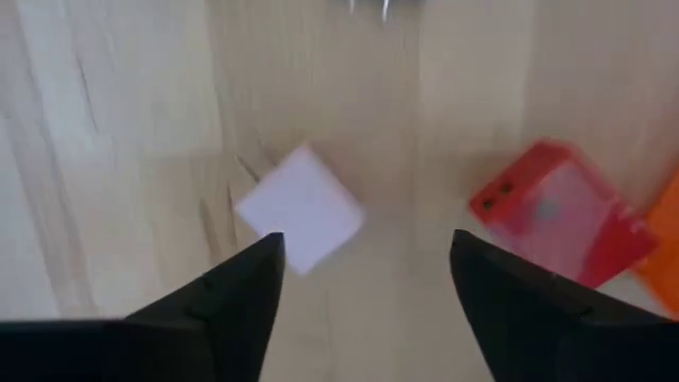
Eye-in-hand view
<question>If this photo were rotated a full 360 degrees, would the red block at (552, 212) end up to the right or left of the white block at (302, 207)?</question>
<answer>right</answer>
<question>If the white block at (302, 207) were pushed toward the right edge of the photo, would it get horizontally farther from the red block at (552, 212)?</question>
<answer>no</answer>
